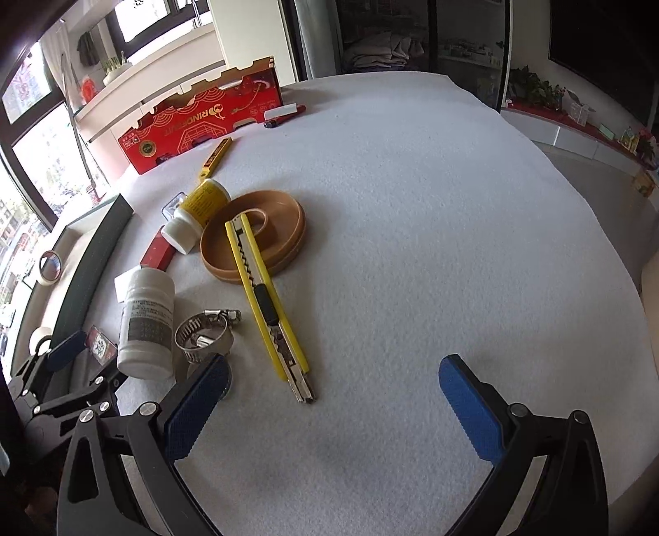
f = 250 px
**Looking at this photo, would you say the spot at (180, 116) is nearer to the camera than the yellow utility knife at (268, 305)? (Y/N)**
N

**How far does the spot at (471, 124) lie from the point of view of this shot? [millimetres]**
265 millimetres

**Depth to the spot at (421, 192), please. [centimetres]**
19.3 centimetres

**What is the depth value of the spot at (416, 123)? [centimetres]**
26.8 centimetres

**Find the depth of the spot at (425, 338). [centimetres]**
13.1 centimetres

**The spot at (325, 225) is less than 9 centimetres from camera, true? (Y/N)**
N

